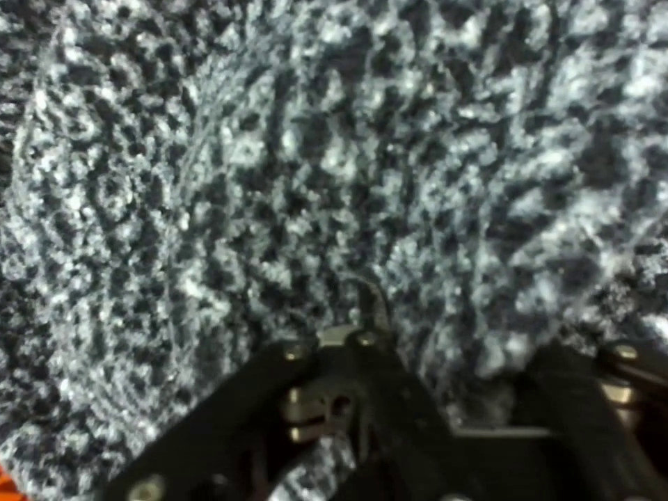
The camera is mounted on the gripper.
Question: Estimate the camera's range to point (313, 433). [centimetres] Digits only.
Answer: 12.1

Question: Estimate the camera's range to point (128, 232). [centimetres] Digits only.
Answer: 19.7

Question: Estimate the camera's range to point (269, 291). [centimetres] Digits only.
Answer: 15.9

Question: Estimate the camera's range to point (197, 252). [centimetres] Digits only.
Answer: 16.7

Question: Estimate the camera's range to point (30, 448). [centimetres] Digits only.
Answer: 21.9

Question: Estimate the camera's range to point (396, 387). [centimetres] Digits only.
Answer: 10.0

